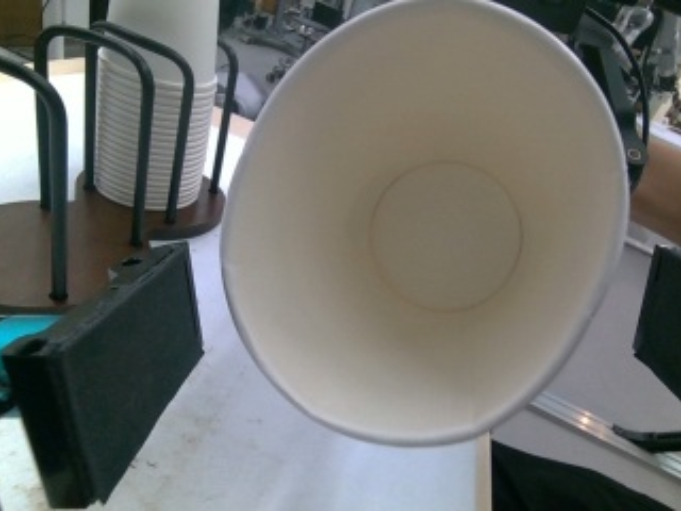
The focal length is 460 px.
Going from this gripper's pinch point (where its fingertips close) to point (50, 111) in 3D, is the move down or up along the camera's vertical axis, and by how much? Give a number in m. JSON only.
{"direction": "up", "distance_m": 0.067}

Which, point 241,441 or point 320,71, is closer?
point 320,71

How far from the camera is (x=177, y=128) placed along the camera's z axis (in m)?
0.318

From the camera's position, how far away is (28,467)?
0.196 m

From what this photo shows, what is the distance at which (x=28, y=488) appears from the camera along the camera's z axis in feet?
0.620

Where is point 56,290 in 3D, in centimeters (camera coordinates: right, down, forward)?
(-14.8, 1.8, 25.2)

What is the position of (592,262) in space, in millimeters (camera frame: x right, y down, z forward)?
(36, 1, 64)

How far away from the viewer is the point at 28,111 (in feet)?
1.443

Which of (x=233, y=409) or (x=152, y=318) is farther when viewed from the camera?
(x=233, y=409)

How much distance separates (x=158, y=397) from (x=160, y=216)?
0.274 meters

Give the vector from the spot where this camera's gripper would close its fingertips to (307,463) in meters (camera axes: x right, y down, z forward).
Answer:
(-0.034, 0.096, 0.118)

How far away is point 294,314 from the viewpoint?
0.280ft

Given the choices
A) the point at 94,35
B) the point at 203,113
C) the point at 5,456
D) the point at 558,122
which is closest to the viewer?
the point at 558,122

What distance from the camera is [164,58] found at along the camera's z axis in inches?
11.60

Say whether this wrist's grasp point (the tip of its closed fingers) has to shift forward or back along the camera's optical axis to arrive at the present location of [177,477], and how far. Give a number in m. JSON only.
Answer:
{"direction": "forward", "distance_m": 0.095}

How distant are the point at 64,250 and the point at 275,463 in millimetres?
150

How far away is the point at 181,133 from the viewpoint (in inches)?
12.20

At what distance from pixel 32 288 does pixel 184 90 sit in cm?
14.3

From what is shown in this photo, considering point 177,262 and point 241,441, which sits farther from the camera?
point 241,441

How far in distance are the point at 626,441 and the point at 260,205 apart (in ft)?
5.314

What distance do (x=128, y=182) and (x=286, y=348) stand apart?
29.7cm

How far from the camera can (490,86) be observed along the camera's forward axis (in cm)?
7.8

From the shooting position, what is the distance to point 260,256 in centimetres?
8.2

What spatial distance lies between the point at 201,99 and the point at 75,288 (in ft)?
0.480

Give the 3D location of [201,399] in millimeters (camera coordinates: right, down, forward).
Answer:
(-71, 74, 244)

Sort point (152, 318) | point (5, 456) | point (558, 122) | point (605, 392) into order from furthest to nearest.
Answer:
point (605, 392) → point (5, 456) → point (152, 318) → point (558, 122)

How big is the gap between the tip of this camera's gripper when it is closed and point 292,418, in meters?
0.165
